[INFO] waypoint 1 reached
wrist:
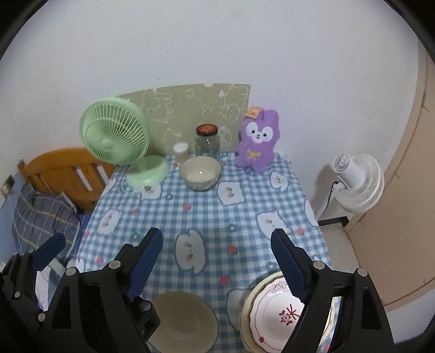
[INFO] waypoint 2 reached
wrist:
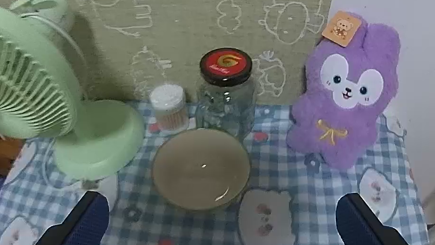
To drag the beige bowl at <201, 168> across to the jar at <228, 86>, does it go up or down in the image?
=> up
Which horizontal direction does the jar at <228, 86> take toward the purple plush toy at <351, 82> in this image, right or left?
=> right
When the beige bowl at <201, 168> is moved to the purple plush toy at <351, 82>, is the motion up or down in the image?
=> up
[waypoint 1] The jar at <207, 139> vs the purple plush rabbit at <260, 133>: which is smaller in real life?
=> jar
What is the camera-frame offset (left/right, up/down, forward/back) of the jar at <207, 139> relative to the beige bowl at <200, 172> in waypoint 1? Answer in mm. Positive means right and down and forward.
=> 23, -106, -11
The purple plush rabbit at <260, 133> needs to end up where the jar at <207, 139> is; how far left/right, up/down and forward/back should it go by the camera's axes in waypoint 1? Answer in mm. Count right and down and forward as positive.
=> -172, 23, 7
